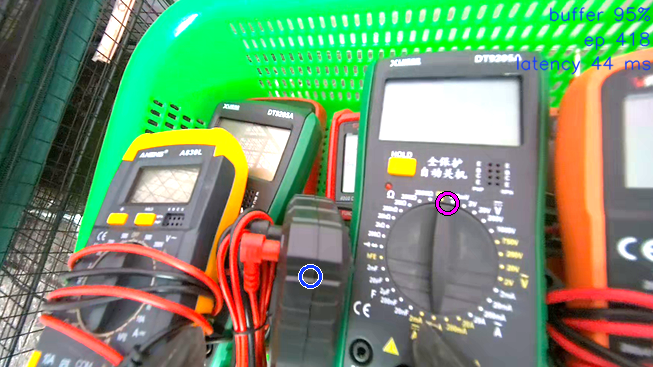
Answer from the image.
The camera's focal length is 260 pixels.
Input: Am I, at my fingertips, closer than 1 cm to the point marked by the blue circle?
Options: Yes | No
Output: No
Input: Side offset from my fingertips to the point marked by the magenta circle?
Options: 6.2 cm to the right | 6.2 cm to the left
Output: 6.2 cm to the right
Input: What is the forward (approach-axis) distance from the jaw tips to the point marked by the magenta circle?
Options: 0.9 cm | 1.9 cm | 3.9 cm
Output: 3.9 cm
